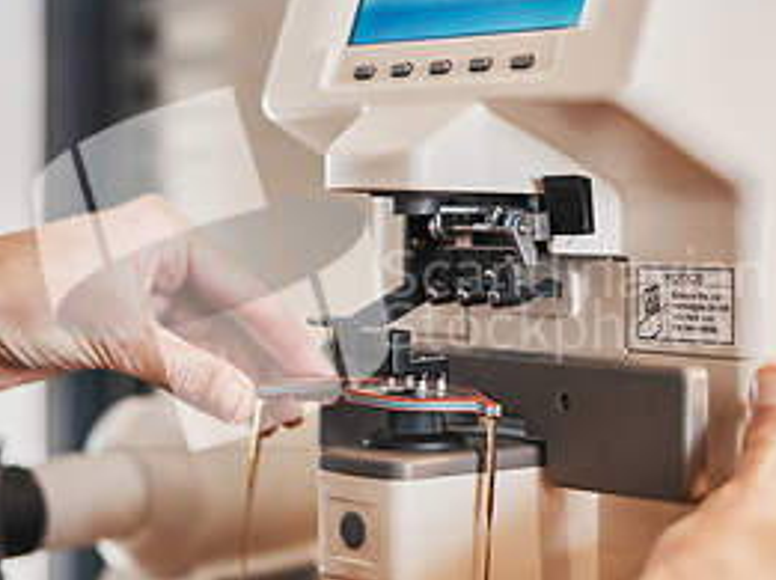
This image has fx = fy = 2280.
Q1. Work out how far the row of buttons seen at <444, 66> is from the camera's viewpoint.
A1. 73.5 cm

